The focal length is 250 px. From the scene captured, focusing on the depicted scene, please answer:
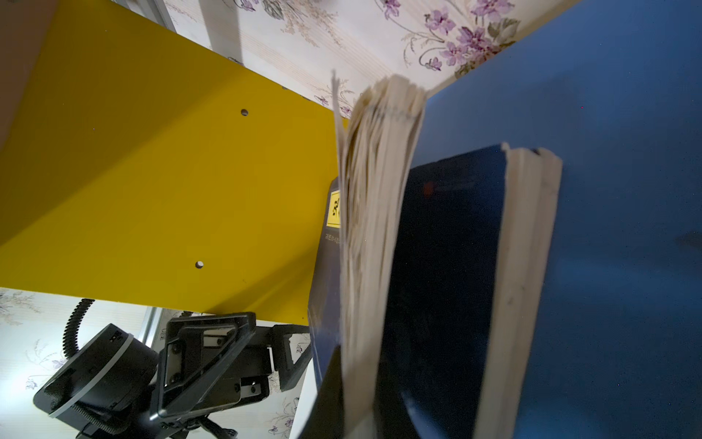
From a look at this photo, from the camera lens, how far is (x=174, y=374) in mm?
193

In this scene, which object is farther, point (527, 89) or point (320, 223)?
point (320, 223)

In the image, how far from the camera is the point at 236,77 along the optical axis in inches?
8.43

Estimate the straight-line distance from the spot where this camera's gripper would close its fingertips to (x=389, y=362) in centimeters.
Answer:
3.7

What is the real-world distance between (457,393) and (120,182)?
24.8 centimetres

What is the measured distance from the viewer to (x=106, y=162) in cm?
18.1

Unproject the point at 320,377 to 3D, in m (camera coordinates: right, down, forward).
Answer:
(-0.023, 0.099, 0.162)

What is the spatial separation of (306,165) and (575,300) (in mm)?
213

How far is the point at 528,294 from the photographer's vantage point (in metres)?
0.086

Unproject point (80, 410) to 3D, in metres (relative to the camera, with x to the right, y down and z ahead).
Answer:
(-0.253, 0.166, 0.225)

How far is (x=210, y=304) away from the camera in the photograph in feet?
0.684

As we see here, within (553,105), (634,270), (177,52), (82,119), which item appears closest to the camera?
(634,270)

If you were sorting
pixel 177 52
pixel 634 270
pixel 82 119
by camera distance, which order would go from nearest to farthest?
pixel 634 270
pixel 82 119
pixel 177 52

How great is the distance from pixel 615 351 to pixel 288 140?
23.7 cm

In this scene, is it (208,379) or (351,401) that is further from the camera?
(208,379)

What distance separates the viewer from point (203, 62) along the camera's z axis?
0.670 ft

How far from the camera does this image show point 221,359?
0.623 ft

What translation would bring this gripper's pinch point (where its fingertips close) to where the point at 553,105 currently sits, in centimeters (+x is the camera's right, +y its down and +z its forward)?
(8.3, -9.4, 0.8)

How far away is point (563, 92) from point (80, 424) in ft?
1.408

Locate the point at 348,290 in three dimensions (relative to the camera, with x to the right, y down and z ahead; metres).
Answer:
(-0.002, 0.022, 0.079)

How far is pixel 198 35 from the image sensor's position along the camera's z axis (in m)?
0.358

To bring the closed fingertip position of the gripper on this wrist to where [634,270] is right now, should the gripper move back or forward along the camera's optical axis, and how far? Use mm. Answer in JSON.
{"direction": "back", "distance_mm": 24}

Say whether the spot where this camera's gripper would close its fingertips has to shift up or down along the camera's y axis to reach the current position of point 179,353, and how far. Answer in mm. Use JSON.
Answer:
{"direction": "down", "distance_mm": 54}

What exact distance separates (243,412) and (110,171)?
73.5 centimetres

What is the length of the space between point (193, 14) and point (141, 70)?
196mm

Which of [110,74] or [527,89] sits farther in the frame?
[110,74]

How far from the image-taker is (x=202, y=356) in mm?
207
